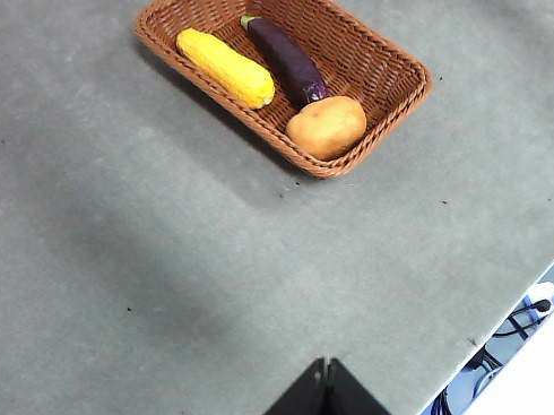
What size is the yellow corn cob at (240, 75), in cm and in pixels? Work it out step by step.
True size: about 12.3 cm
Edge pixels: (184, 30), (272, 100)
Size in the image = sqrt((272 - 184)^2 + (100 - 30)^2) = 112 px
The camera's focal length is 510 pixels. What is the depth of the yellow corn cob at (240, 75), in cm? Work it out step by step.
Depth = focal length * true size / size in the image = 510 * 12.3 / 112 = 56.0 cm
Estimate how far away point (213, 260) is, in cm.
50.6
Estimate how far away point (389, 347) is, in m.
0.49
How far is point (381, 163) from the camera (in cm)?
58.2
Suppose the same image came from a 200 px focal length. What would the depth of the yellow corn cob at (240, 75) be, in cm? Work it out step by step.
Depth = focal length * true size / size in the image = 200 * 12.3 / 112 = 22.0 cm
